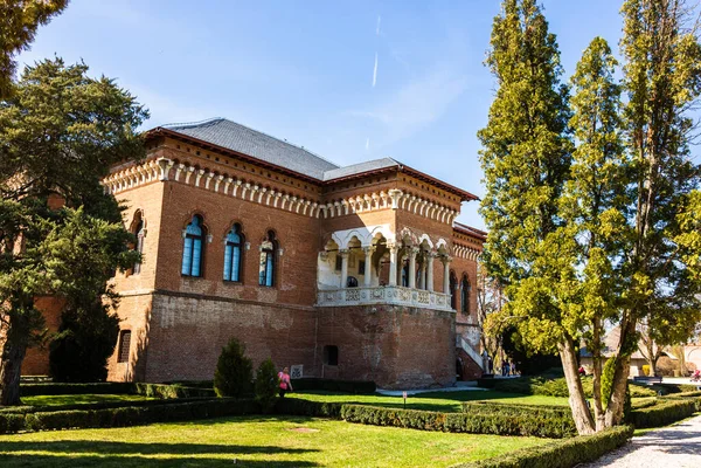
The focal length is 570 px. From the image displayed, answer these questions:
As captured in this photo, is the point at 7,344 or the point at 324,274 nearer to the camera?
the point at 7,344

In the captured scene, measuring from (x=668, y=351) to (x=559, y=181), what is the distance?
66.5 m

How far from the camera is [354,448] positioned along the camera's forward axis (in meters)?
12.0

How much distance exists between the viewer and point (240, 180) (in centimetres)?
2522

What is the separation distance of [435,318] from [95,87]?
17799 millimetres

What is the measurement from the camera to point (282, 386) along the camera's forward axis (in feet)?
61.5

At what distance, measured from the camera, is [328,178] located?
2923 cm

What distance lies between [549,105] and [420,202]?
520 inches

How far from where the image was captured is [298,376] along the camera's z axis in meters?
26.8

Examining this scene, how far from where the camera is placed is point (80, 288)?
15.5m

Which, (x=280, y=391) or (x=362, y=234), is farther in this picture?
(x=362, y=234)

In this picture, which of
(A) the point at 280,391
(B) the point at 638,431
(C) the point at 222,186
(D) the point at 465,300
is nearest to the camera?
(B) the point at 638,431

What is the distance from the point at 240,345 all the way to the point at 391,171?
1112 centimetres

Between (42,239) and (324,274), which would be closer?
(42,239)

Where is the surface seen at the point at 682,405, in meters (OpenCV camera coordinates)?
(11.45, 5.90, 19.80)

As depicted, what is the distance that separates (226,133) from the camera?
2734cm

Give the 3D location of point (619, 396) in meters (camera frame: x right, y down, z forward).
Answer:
(6.54, 3.93, 13.95)

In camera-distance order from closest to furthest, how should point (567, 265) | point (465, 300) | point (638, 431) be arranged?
point (567, 265)
point (638, 431)
point (465, 300)

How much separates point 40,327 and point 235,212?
10.2 metres

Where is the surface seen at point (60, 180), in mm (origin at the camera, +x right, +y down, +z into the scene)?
(-8787, -1609, 17391)

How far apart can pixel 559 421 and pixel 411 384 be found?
39.1 feet

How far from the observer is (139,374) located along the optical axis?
2114 cm

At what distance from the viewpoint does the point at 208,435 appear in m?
13.1
